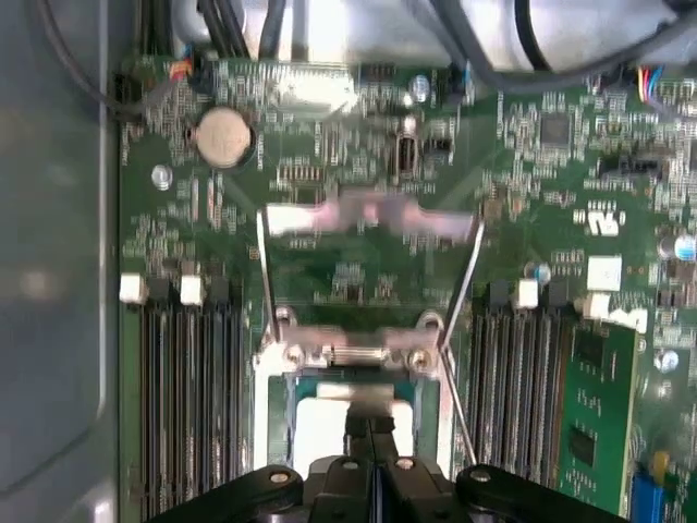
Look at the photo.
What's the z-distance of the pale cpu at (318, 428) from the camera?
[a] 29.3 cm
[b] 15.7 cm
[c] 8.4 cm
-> b
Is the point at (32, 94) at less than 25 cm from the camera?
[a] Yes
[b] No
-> a
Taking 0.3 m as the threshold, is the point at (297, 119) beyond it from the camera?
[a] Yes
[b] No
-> b
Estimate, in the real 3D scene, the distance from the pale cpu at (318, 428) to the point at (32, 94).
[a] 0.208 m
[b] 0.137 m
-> b
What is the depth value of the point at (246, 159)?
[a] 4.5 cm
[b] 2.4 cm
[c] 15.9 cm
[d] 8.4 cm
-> c
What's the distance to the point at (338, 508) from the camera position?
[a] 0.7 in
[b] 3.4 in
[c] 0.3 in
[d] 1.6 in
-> b
